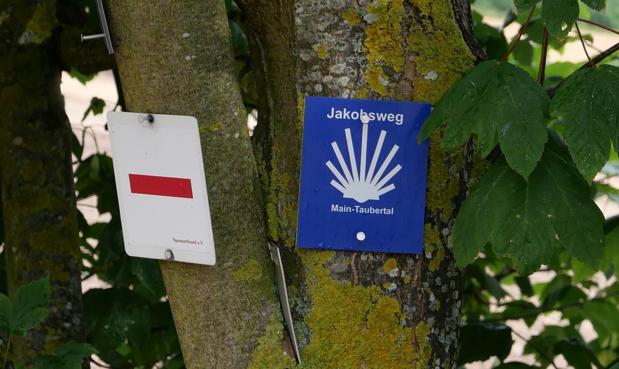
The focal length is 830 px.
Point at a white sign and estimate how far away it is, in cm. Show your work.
Pixel: (161, 187)
Edge pixels: (141, 114), (181, 260)
Apparent size = sqrt((181 - 141)^2 + (260 - 114)^2) = 151 px
Real size: about 15.0 cm
Depth = focal length * real size / apparent size = 830 * 15.0 / 151 = 82.5 cm
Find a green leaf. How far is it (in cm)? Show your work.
Pixel: (530, 216)
Edge pixels: (456, 219), (599, 212)
Apparent size = sqrt((599 - 456)^2 + (219 - 212)^2) = 143 px
Real size: about 13.5 cm
Depth = focal length * real size / apparent size = 830 * 13.5 / 143 = 78.4 cm
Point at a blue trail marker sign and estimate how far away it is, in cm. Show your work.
Pixel: (362, 176)
Edge pixels: (361, 250), (364, 99)
Apparent size = sqrt((364 - 361)^2 + (250 - 99)^2) = 151 px
Real size: about 15.1 cm
Depth = focal length * real size / apparent size = 830 * 15.1 / 151 = 83.0 cm
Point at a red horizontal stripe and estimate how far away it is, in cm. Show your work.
Pixel: (161, 186)
Edge pixels: (128, 182), (190, 189)
Apparent size = sqrt((190 - 128)^2 + (189 - 182)^2) = 62 px
Real size: about 6.2 cm
Depth = focal length * real size / apparent size = 830 * 6.2 / 62 = 83.0 cm
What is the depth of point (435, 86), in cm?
83.7
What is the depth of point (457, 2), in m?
0.850
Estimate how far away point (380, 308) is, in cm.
83.2
